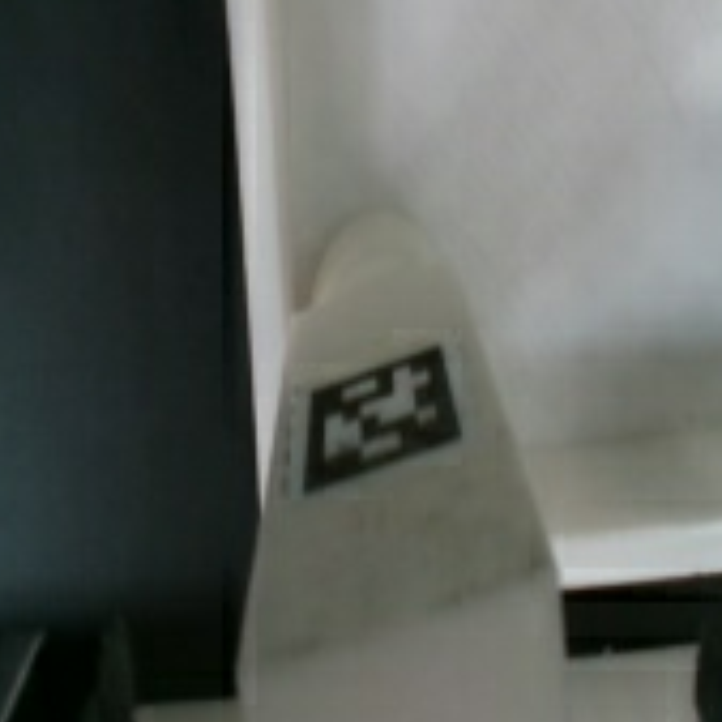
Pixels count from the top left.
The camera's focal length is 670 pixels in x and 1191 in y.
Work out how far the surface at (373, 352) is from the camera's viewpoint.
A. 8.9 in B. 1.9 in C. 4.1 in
C.
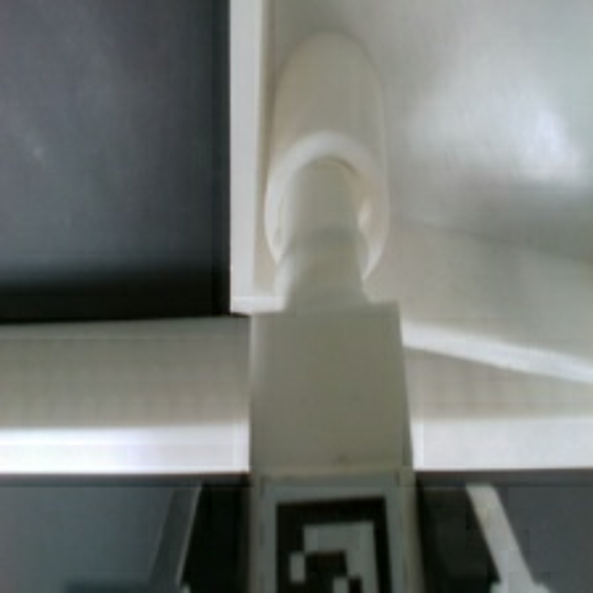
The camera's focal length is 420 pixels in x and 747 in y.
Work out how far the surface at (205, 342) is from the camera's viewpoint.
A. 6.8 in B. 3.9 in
A.
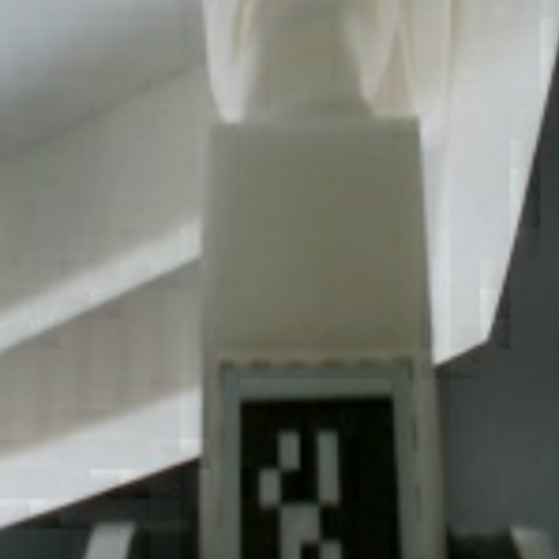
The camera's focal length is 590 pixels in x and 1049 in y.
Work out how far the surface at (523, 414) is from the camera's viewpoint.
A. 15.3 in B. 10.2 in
B.
